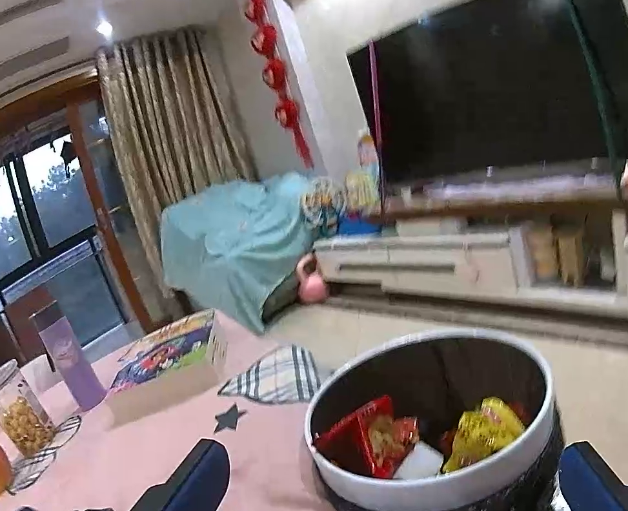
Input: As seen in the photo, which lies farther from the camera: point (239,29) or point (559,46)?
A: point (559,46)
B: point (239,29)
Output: B
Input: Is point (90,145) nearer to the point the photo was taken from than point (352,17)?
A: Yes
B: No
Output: B
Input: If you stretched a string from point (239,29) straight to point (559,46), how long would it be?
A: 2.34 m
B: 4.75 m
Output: A
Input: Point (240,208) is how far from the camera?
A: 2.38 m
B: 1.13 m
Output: A
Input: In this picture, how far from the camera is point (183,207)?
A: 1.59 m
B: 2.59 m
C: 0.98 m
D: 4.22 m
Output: B
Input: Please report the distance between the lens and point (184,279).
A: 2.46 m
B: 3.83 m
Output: A
